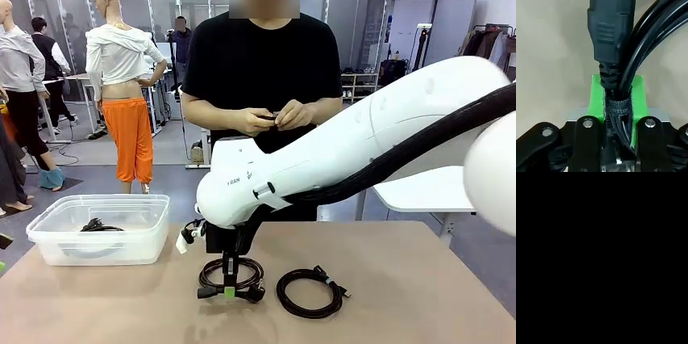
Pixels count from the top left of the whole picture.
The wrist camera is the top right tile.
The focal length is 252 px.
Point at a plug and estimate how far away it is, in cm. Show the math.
Position in the image: (613, 17)
Edge pixels: (588, 28), (631, 33)
Span in pixels = √((631 - 588)² + (33 - 28)²) = 43 px
Physical span ≈ 2.1 cm
Distance from the camera = focal length · physical span / span in pixels = 252 · 2.1 / 43 = 12.3 cm
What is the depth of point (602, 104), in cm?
12.5
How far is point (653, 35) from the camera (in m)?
0.13
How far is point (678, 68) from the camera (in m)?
0.17
